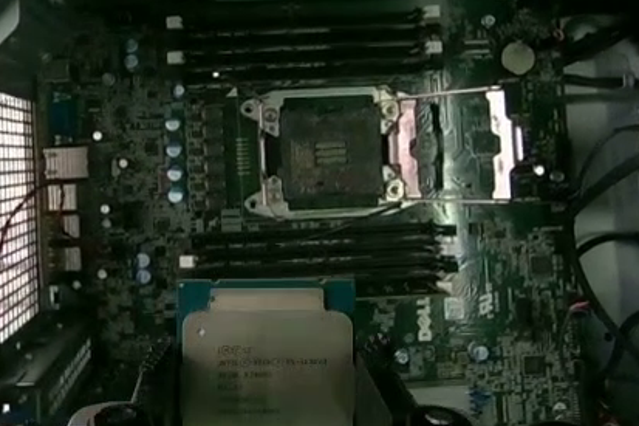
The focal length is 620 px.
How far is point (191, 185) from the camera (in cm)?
36.1
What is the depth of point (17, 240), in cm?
29.2
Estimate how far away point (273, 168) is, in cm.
36.0
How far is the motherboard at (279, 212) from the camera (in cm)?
35.9
